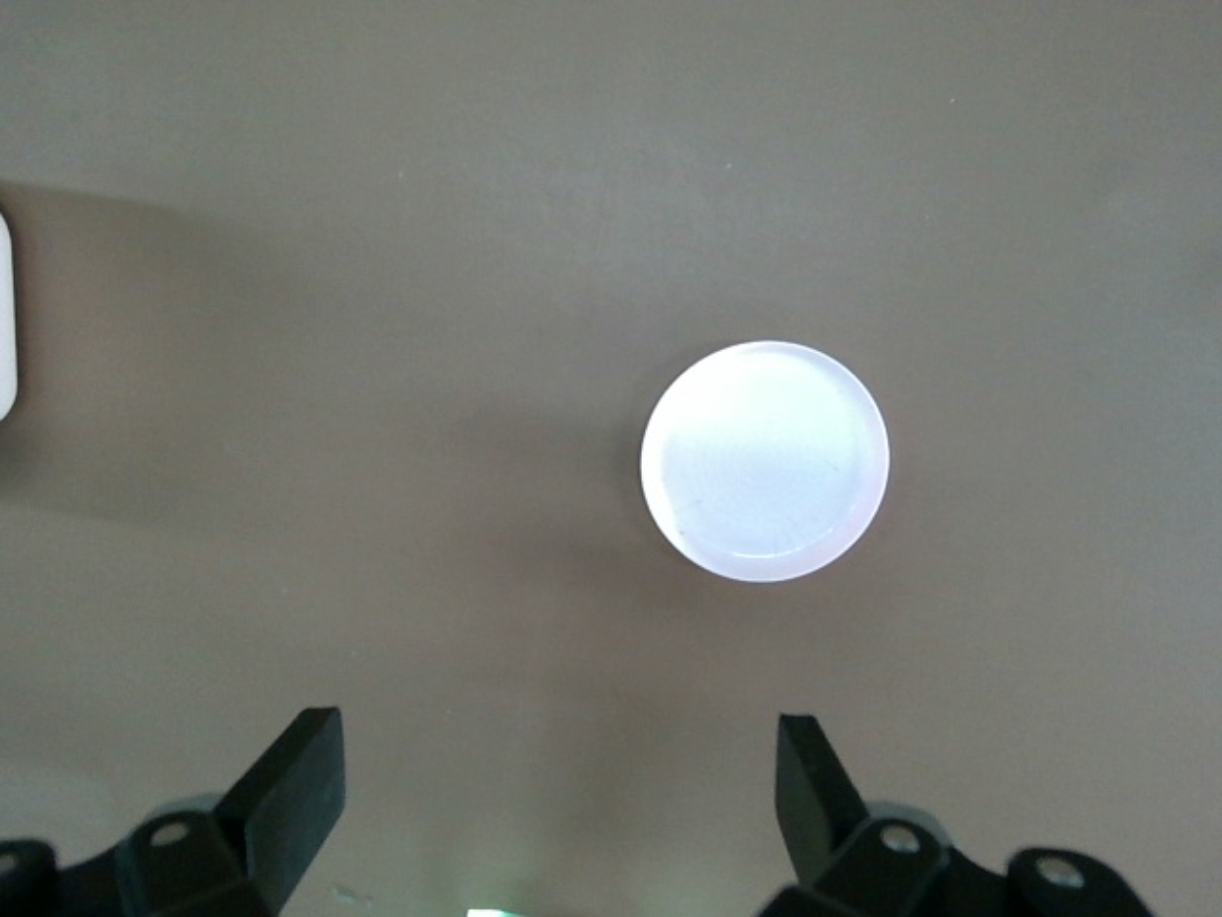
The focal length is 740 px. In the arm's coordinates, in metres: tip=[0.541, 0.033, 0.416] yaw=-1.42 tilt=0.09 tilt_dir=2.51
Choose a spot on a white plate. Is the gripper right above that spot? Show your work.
White plate: at (766, 457)
Where the gripper would land: (631, 441)
Offset right in the image ≈ 0.104 m
Offset up in the image ≈ -0.012 m
Image right, in the arm's axes = (cos(yaw), sin(yaw)) = (cos(-1.42), sin(-1.42)) = (0.150, -0.989)
Image up, in the arm's axes = (-sin(yaw), cos(yaw)) = (0.989, 0.150)
Move = offset right × image right + offset up × image up = 0.104 × (0.150, -0.989) + (-0.012) × (0.989, 0.150) = (0.004, -0.105) m
Target = tip + move = (0.541, 0.033) + (0.004, -0.105) = (0.545, -0.072) m
Distance to move = √(0.004² + (-0.105)²) = 0.105 m
Lined up (within 0.02 m)? 0.105 ≥ 0.02, so no
